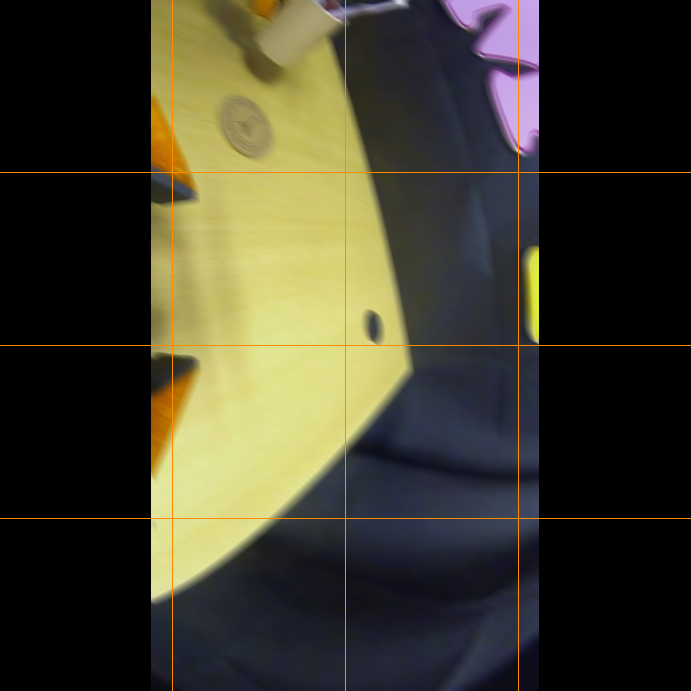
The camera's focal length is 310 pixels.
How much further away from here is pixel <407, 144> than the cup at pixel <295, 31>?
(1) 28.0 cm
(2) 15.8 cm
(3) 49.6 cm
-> 1
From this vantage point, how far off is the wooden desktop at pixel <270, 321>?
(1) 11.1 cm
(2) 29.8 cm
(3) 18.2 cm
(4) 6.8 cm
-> 2
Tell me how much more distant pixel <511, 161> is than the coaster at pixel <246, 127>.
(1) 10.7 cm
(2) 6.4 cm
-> 1
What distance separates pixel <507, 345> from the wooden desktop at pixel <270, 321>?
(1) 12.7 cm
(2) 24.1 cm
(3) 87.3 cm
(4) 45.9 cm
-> 4
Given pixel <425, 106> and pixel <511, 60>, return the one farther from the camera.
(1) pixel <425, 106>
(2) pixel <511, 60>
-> 1
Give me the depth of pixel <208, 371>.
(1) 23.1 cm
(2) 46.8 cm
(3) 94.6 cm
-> 1
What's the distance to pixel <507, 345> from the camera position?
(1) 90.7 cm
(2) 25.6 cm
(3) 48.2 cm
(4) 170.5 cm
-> 3
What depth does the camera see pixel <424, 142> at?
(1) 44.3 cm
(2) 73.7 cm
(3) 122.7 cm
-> 1
